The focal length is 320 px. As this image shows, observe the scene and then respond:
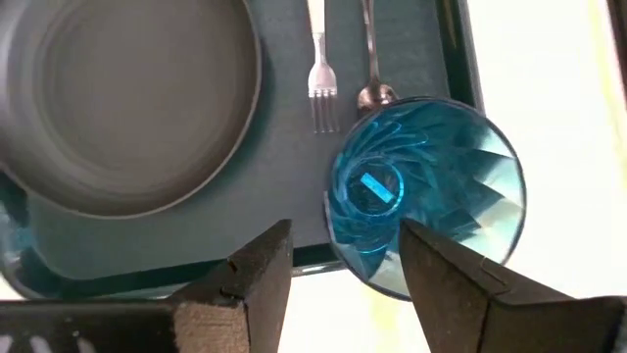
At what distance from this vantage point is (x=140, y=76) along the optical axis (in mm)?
304

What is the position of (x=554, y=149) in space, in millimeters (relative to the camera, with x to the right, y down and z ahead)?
(222, -26, 298)

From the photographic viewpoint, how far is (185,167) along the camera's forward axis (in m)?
0.300

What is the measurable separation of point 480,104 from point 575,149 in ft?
0.339

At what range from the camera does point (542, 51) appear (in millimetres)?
296

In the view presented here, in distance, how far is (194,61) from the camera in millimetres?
302

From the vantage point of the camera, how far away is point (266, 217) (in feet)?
1.001

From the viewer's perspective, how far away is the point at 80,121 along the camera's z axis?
0.306 m

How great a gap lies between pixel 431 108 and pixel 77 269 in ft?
1.151

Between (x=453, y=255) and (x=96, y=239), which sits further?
(x=96, y=239)

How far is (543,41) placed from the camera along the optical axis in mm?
295

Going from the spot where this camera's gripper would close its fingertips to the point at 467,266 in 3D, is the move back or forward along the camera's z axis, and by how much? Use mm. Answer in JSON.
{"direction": "back", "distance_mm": 38}

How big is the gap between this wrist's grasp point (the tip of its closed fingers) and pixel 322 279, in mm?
213

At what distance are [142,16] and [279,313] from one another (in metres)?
0.329

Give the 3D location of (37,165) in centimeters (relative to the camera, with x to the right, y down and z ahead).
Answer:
(-25.3, -1.1, 28.5)

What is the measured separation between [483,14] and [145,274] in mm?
402

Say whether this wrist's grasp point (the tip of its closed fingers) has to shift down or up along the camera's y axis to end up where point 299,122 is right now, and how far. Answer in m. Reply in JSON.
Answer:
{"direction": "up", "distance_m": 0.071}

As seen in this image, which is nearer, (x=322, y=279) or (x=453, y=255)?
(x=453, y=255)

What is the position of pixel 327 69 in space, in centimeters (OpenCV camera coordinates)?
(0.9, -10.1, 29.9)

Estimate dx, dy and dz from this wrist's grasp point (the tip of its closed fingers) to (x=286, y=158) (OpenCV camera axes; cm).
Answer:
(-4.0, -3.6, 19.4)

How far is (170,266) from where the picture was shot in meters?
0.306

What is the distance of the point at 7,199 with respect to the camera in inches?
11.49

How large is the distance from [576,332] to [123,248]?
350 millimetres

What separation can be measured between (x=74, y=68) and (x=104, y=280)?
0.208m

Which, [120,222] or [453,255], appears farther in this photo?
[120,222]
